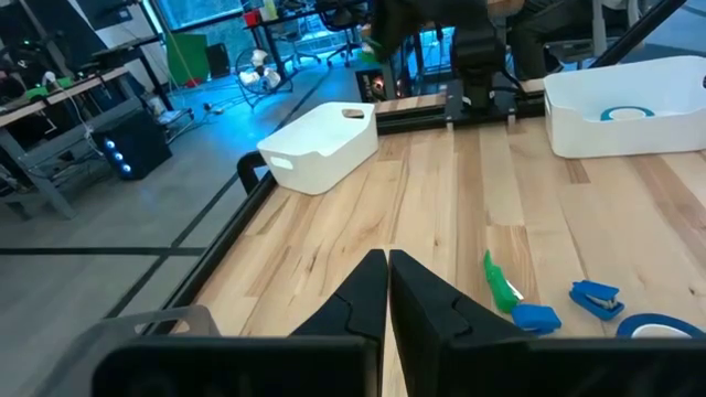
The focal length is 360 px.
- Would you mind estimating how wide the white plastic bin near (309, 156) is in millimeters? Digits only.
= 208
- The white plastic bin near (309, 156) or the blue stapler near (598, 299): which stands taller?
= white plastic bin
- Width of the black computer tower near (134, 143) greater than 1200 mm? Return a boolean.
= False
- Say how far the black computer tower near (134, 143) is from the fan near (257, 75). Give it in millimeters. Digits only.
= 1754
